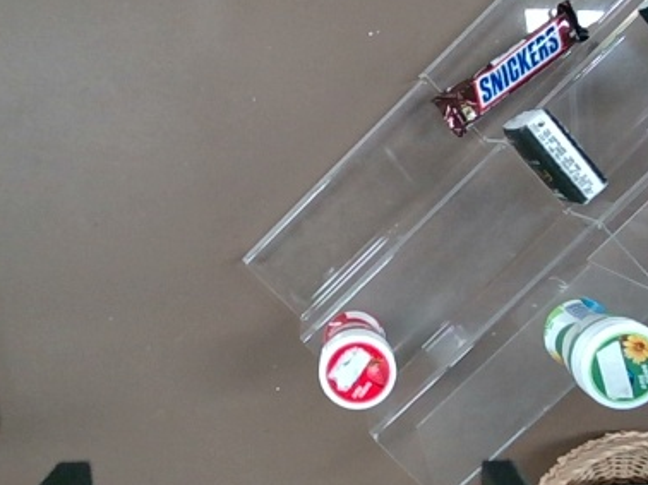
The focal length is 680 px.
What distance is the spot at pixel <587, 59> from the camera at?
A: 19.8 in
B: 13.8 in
A
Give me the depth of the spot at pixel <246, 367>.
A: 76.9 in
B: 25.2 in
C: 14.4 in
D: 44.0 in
B
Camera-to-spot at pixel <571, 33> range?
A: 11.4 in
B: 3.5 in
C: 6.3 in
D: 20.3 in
D
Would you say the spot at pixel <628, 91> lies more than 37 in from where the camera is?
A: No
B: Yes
A
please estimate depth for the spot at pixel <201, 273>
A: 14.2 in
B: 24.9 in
B
